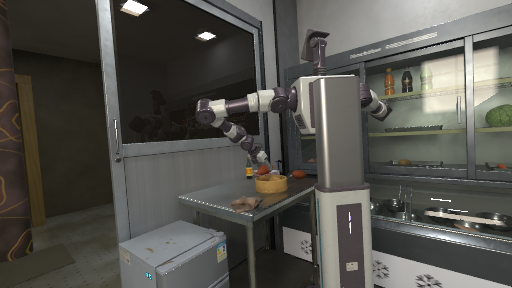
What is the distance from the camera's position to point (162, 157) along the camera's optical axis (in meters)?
1.301

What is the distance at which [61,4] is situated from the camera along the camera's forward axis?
2370 mm

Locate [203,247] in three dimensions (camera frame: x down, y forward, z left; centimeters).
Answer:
(46.9, 98.5, 23.8)

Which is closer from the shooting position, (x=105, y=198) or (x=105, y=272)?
(x=105, y=272)

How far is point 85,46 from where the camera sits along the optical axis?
11.182ft

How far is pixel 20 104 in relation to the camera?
310.3cm

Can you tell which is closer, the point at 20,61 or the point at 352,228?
the point at 352,228

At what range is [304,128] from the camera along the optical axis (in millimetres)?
1022

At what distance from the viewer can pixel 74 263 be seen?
2137mm

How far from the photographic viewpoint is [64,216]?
360.6 cm

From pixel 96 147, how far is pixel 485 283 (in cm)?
517.7

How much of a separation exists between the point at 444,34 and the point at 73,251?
3774 millimetres

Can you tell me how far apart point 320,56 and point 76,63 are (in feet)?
15.317

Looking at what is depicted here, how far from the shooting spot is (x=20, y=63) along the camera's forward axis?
11.081 ft

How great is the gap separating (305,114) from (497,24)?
118.6 centimetres

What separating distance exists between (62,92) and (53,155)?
1087mm

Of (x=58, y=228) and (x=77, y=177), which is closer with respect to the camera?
(x=58, y=228)

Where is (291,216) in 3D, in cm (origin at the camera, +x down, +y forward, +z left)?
(60.1, 180.1, -29.4)

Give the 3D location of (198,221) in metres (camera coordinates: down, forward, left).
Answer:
(0.480, 1.346, 0.356)

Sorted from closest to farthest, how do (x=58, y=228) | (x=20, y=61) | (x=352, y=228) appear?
(x=352, y=228) < (x=58, y=228) < (x=20, y=61)

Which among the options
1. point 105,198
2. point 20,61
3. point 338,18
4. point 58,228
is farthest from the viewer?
point 105,198

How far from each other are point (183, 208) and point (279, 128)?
4.017 ft

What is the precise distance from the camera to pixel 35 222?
3191 millimetres
